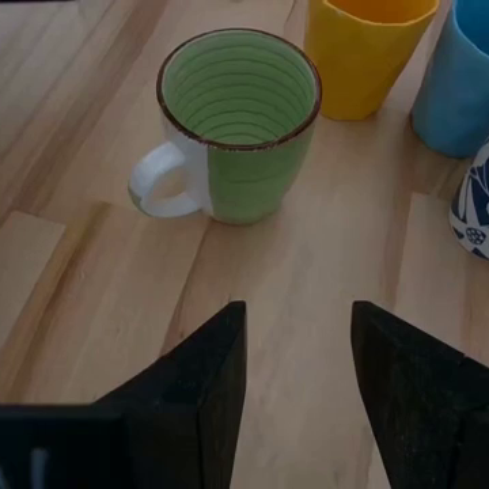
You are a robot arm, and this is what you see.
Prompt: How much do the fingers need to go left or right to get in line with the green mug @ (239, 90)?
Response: left by 2.6 centimetres

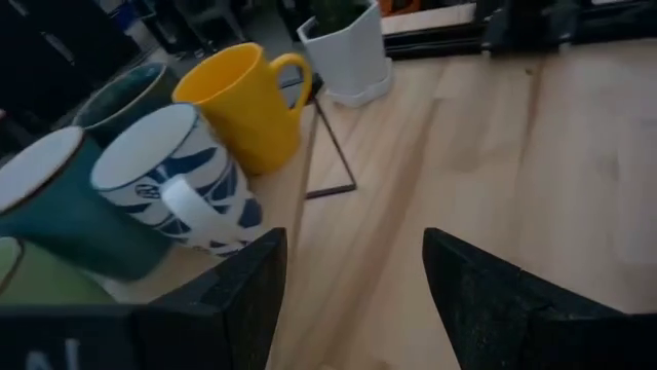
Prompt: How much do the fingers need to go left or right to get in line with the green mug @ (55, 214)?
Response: left by 20.2 centimetres

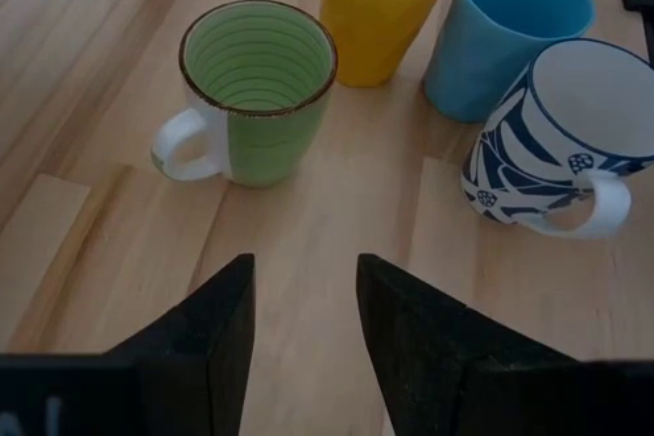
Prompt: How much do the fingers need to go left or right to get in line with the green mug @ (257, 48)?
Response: left by 2.0 centimetres

